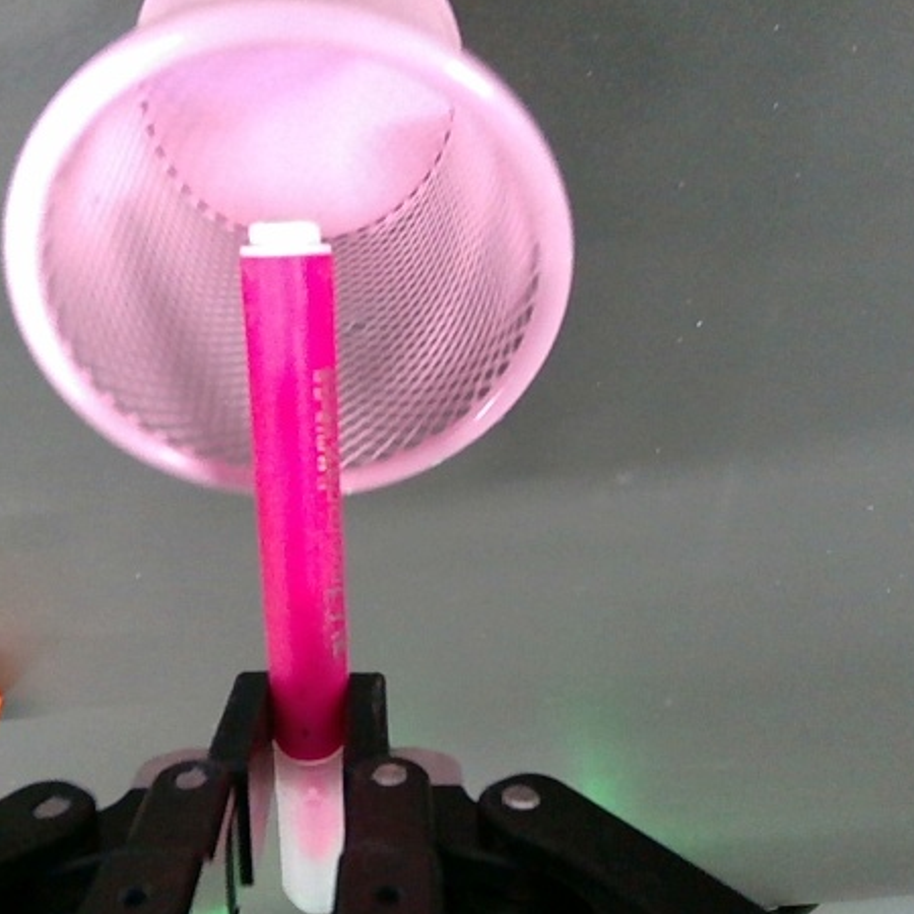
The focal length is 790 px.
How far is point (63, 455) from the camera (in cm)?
28.0
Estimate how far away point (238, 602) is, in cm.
34.4
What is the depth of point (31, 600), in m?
0.336
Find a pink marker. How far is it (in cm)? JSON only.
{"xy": [285, 263], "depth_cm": 12.4}
